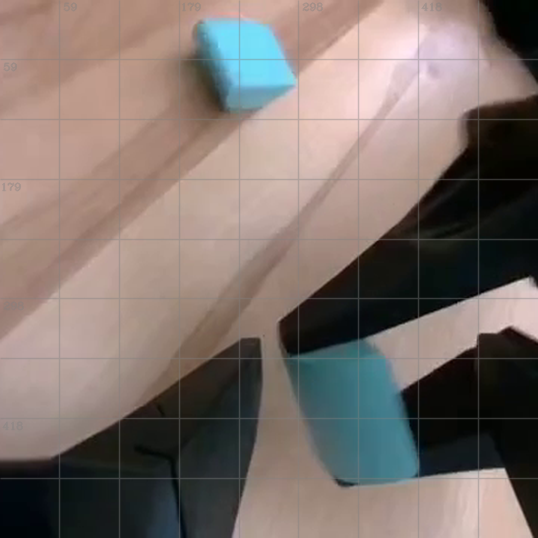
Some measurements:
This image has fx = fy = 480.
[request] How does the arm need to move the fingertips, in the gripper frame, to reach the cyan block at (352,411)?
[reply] You'd move 3 mm left, 7 mm down and 12 mm back.
